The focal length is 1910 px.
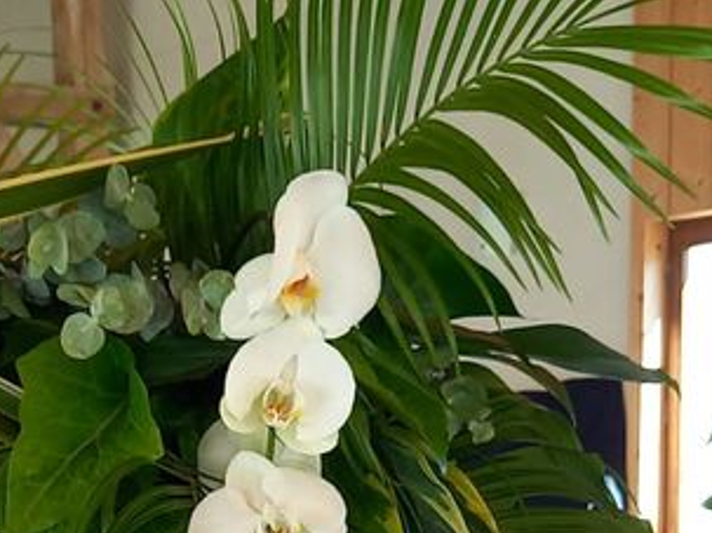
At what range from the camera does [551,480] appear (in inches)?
44.3

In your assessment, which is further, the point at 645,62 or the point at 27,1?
the point at 27,1

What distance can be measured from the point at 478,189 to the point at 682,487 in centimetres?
495

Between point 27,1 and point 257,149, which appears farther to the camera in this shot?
point 27,1

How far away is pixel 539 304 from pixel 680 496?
2.50 ft

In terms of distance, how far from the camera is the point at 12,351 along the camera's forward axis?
105 cm

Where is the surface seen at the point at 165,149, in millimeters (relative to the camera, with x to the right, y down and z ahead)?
(-97, -60, 973)

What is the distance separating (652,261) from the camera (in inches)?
228

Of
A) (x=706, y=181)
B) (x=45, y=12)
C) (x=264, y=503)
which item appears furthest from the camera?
(x=45, y=12)

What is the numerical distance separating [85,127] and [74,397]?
32cm

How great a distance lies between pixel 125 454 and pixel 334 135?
9.0 inches

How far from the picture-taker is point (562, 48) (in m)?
1.11

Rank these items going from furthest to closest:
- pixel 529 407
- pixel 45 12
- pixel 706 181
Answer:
pixel 45 12 > pixel 706 181 > pixel 529 407

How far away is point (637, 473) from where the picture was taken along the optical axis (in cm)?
576

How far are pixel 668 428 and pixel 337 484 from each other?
496 centimetres

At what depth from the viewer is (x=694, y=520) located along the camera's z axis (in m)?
5.85

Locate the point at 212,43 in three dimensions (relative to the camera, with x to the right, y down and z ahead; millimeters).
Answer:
(-548, -853, 7332)

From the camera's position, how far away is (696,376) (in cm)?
586

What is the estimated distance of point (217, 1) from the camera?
22.5 ft

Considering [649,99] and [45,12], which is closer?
[649,99]

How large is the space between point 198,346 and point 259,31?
18 centimetres

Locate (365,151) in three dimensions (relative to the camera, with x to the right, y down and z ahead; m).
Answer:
(0.01, -0.06, 1.08)

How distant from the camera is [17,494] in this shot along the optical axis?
0.92 metres
